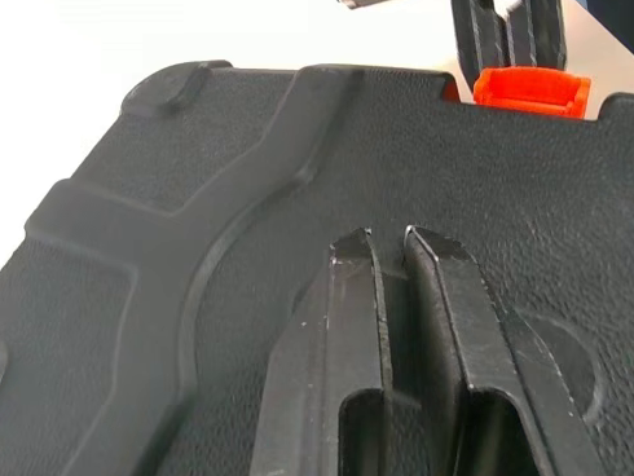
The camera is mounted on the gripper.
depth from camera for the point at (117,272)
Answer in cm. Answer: Its depth is about 14 cm.
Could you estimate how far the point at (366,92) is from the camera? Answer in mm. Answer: 138 mm, roughly.
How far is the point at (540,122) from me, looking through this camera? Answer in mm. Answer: About 117 mm.
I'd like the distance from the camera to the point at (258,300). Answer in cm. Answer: 12 cm, roughly.
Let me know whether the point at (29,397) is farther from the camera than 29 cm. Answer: no
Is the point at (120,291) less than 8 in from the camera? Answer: yes
